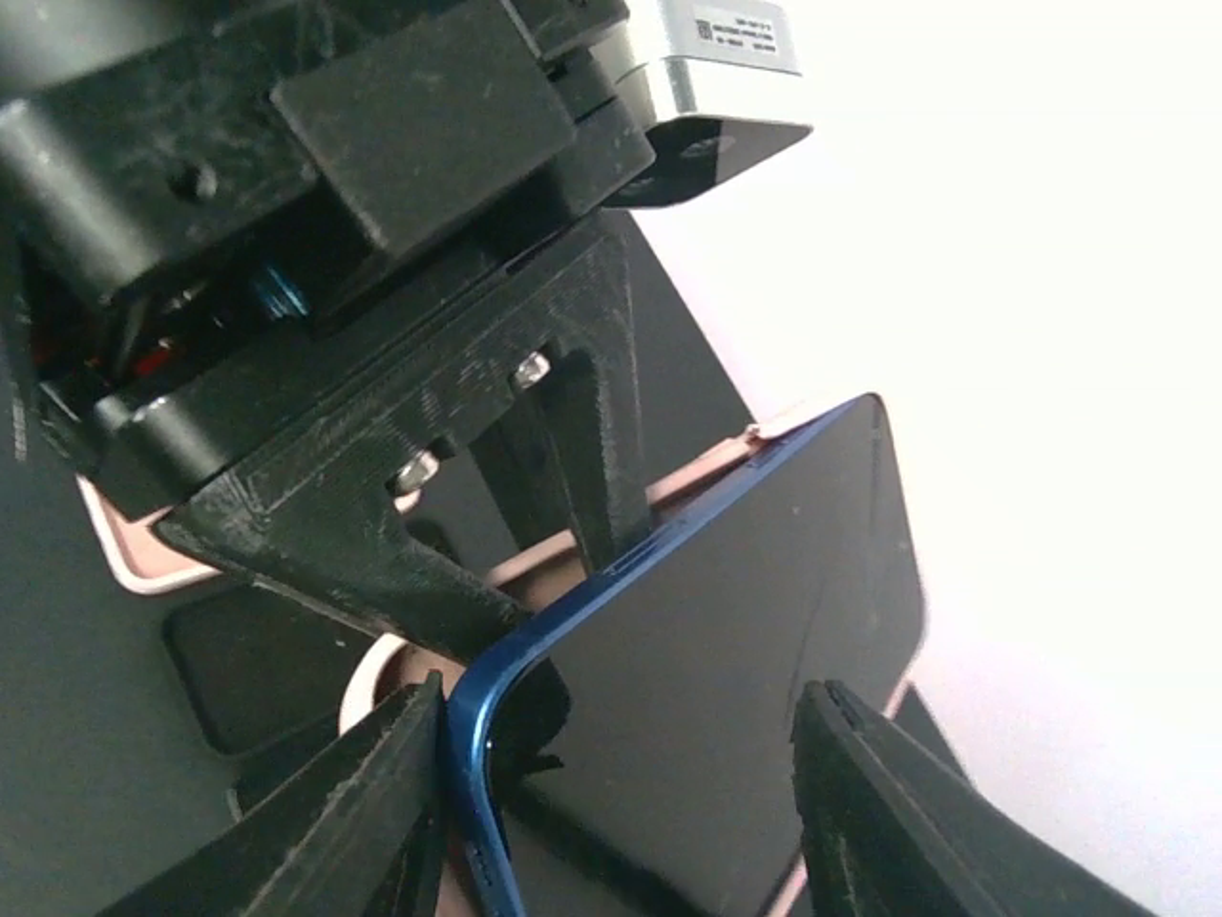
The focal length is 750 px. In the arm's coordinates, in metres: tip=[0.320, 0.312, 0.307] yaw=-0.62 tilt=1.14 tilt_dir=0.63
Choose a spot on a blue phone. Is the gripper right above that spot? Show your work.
Blue phone: at (621, 749)
Spot straight below the gripper: (602, 729)
Gap right in the picture ≈ 0.005 m
Gap up in the picture ≈ -0.002 m
Picture right, in the arm's axes = (cos(yaw), sin(yaw)) = (cos(-0.62), sin(-0.62)) = (0.814, -0.581)
Picture up, in the arm's axes = (-sin(yaw), cos(yaw)) = (0.581, 0.814)
Move = gap right × picture right + gap up × picture up = 0.005 × (0.814, -0.581) + (-0.002) × (0.581, 0.814) = (0.003, -0.005) m
Goal = tip + move = (0.320, 0.312) + (0.003, -0.005) = (0.323, 0.307) m
Length of the move = √(0.003² + (-0.005)²) = 0.006 m
Lined up (within 0.02 m)? 0.006 < 0.02, so yes
